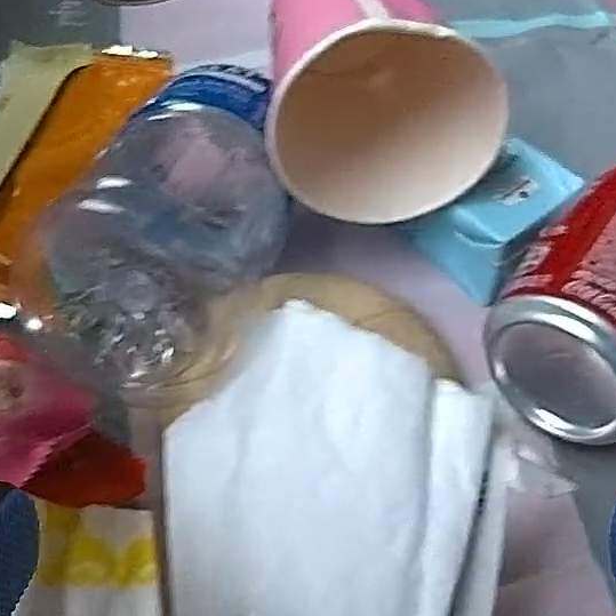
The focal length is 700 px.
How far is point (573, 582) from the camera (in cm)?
19.1
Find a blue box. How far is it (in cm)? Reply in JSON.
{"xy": [469, 240], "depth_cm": 23.5}
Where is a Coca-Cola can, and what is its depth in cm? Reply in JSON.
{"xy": [590, 327], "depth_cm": 17.6}
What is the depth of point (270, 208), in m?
0.208
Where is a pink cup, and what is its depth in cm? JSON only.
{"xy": [386, 111], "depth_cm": 24.5}
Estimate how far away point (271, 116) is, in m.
0.190
